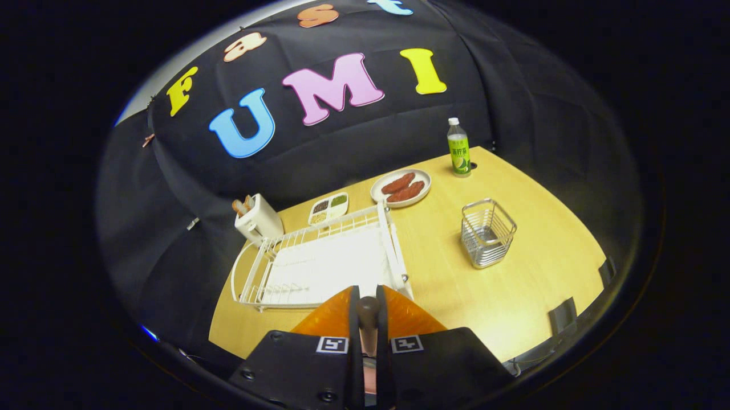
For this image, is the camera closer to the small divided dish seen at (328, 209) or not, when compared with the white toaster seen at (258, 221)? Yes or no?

no

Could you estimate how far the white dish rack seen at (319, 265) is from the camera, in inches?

approx. 17.2 in

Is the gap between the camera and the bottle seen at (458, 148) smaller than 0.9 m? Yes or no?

yes

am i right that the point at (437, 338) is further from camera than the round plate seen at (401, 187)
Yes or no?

no

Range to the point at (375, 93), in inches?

approx. 23.6 in

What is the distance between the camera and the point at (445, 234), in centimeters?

approx. 38.3 cm

